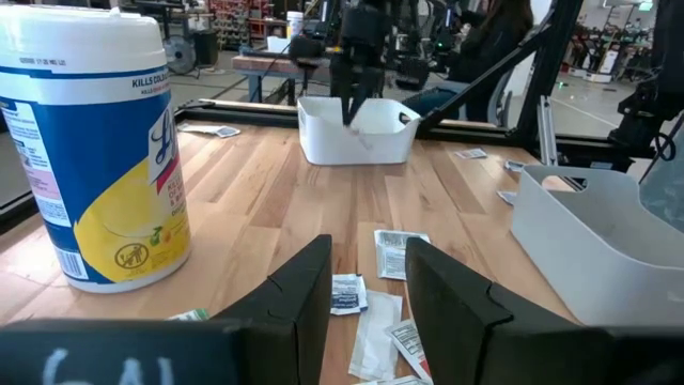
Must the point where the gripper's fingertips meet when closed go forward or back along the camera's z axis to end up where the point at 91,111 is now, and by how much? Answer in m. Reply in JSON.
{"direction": "forward", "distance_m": 0.116}

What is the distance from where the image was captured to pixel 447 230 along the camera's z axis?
0.428 m

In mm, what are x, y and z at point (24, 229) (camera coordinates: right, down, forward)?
(-342, 36, 365)

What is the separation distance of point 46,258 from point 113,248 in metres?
0.118

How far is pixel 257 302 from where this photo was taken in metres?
0.064

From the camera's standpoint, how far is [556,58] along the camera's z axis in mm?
641

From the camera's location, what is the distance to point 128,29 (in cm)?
22.5

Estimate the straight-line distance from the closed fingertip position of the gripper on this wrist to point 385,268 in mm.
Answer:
251

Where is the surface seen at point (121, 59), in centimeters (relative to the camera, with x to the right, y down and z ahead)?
(-14.7, -9.0, 22.5)

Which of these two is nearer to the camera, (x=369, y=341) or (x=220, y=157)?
(x=369, y=341)

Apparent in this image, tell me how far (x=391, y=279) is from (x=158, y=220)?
217 millimetres

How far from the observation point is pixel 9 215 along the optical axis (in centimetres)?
36.9

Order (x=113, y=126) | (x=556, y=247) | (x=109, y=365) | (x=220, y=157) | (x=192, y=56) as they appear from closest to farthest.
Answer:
(x=109, y=365) < (x=113, y=126) < (x=556, y=247) < (x=220, y=157) < (x=192, y=56)

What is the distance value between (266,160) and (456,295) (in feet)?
1.771

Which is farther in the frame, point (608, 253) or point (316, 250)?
point (608, 253)

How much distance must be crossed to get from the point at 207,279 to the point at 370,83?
0.313 m

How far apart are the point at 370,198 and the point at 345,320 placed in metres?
0.223

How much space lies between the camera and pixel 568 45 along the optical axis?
24.83 inches

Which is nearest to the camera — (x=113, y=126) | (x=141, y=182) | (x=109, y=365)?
(x=109, y=365)

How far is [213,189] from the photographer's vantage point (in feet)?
1.558

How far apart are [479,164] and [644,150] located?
424mm

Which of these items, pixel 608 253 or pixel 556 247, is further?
pixel 556 247

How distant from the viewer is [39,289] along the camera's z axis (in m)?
0.294

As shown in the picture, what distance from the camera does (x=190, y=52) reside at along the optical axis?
402.6 cm

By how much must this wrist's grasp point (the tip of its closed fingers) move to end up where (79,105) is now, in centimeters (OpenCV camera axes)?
(-18.1, -7.7, 11.1)

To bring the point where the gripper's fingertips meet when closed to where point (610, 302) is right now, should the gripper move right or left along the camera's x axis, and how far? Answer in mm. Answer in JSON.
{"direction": "right", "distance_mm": 206}

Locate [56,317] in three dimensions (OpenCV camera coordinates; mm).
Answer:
(-228, 96, 270)
